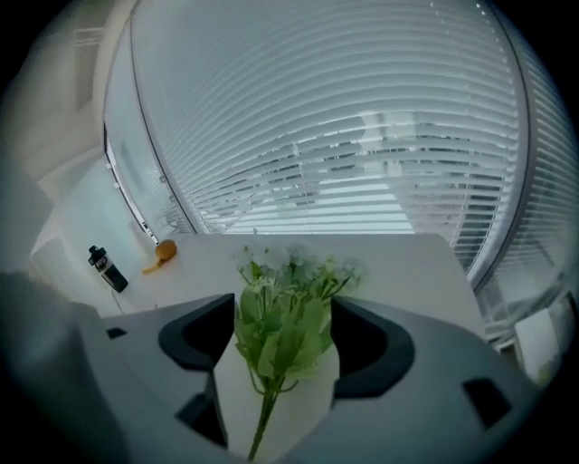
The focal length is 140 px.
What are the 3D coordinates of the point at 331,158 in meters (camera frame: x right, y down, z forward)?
(0.085, -0.138, 0.235)

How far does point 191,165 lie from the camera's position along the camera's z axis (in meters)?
0.387

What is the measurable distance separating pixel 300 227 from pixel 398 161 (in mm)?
263

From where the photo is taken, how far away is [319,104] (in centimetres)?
18.5

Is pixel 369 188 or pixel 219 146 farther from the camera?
pixel 219 146

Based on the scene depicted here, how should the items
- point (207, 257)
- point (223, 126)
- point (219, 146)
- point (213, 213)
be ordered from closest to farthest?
point (223, 126), point (219, 146), point (207, 257), point (213, 213)

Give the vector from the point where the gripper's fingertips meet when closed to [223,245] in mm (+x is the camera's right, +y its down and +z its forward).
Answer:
(-186, -10, 292)

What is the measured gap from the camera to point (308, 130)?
221mm

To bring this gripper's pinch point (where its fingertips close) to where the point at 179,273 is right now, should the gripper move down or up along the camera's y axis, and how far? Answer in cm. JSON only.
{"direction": "down", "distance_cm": 7.0}

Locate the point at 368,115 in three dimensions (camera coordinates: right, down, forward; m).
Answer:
(0.135, -0.191, 0.166)

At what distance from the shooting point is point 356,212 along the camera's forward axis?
0.911 feet

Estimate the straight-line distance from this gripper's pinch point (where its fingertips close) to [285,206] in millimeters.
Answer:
265

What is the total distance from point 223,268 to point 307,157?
309 millimetres

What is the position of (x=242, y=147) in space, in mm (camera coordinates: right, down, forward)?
(-105, -200, 290)

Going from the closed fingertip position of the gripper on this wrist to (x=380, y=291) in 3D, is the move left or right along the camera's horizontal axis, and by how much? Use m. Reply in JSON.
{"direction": "right", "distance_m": 0.140}

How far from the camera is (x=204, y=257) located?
366mm

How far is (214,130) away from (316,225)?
1.191ft

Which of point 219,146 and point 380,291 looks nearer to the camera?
point 380,291

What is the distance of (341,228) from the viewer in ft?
1.031

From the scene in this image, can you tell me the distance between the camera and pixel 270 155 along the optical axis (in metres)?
0.279

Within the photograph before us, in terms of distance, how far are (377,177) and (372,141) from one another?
0.065 m

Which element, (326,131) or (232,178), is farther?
(232,178)

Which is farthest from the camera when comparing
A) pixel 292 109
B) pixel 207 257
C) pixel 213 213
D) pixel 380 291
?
pixel 213 213

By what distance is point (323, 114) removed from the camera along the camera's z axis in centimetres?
19.4

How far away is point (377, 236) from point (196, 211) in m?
0.643

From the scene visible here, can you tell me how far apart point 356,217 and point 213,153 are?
40.9 centimetres

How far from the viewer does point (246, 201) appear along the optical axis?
15.27 inches
